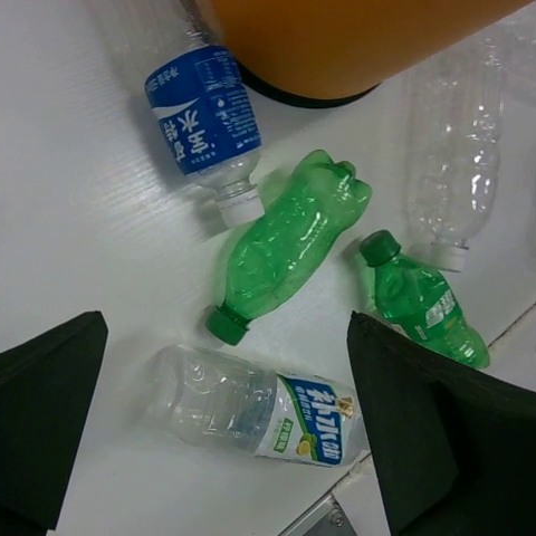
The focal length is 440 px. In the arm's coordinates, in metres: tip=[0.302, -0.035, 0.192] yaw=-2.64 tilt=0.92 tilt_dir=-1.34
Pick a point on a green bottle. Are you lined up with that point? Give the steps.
Green bottle: at (323, 201)
Going straight down, the gripper lands at: (147, 295)
Gap right in the image ~ 0.118 m
Gap up in the image ~ 0.068 m
Image right, in the arm's axes = (cos(yaw), sin(yaw)) = (cos(-2.64), sin(-2.64)) = (-0.877, -0.481)
Image up, in the arm's axes = (-sin(yaw), cos(yaw)) = (0.481, -0.877)
Move = gap right * image right + gap up * image up = 0.118 * (-0.877, -0.481) + 0.068 * (0.481, -0.877) = (-0.071, -0.116) m
Target = tip + move = (0.302, -0.035) + (-0.071, -0.116) = (0.231, -0.151) m
Length of the move = sqrt((-0.071)**2 + (-0.116)**2) = 0.136 m
Lined up (within 0.02 m)? 0.136 >= 0.02, so no
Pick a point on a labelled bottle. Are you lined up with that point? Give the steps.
Labelled bottle: at (217, 401)
Going straight down, the gripper lands at: (147, 295)
Gap right in the image ~ 0.039 m
Gap up in the image ~ -0.069 m
Image right, in the arm's axes = (cos(yaw), sin(yaw)) = (cos(-2.64), sin(-2.64)) = (-0.877, -0.481)
Image up, in the arm's axes = (-sin(yaw), cos(yaw)) = (0.481, -0.877)
Move = gap right * image right + gap up * image up = 0.039 * (-0.877, -0.481) + (-0.069) * (0.481, -0.877) = (-0.067, 0.042) m
Target = tip + move = (0.302, -0.035) + (-0.067, 0.042) = (0.235, 0.007) m
Length of the move = sqrt((-0.067)**2 + 0.042**2) = 0.079 m
Lined up (within 0.02 m)? 0.079 >= 0.02, so no
